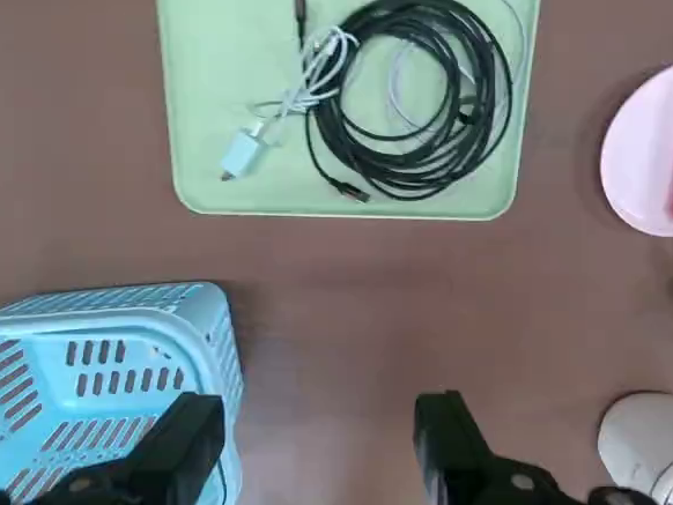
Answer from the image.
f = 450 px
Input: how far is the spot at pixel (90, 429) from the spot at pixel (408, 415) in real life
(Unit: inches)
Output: 16.0
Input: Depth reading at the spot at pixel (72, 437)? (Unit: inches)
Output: 21.9
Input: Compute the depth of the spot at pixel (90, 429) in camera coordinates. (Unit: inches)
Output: 22.3
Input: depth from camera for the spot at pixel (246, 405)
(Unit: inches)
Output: 23.4
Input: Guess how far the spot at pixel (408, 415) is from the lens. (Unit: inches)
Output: 23.1
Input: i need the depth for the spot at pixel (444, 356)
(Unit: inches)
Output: 22.1
